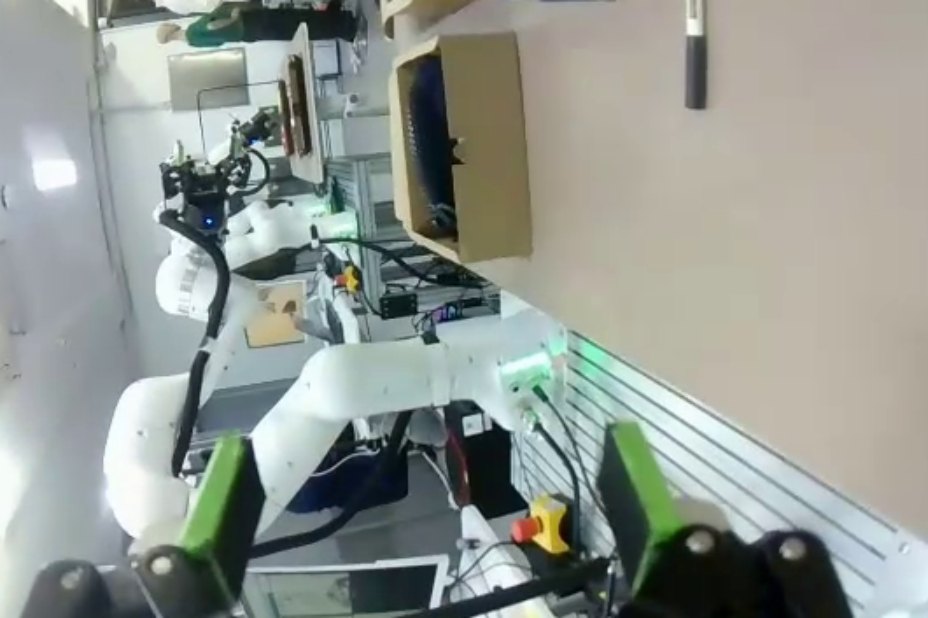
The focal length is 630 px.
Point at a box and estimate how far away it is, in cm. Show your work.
Pixel: (482, 63)
Edges: (451, 35), (466, 264)
Span in pixels = √((466 - 451)² + (264 - 35)²) = 229 px
Actual span ≈ 23.9 cm
Distance from the camera = focal length × actual span / span in pixels = 630 × 23.9 / 229 = 65.8 cm
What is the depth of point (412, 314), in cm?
260.4
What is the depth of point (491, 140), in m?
0.639
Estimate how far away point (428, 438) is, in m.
3.006
